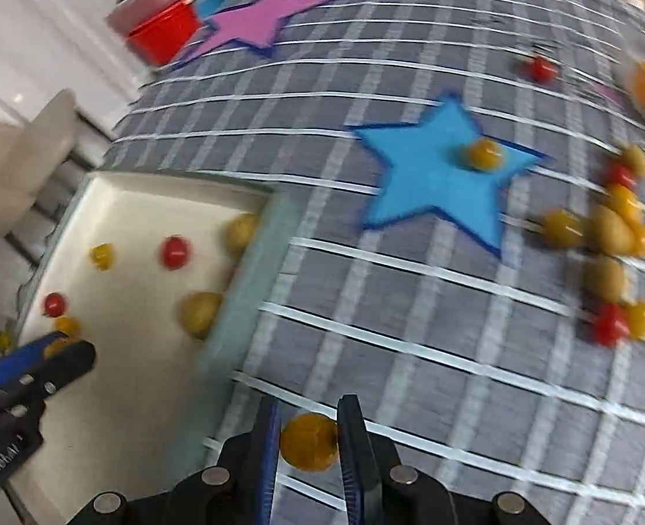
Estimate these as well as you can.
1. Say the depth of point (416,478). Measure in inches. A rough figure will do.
3 inches
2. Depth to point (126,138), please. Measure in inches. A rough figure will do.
13 inches
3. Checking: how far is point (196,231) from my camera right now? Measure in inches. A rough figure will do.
9 inches
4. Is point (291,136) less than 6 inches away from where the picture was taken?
no
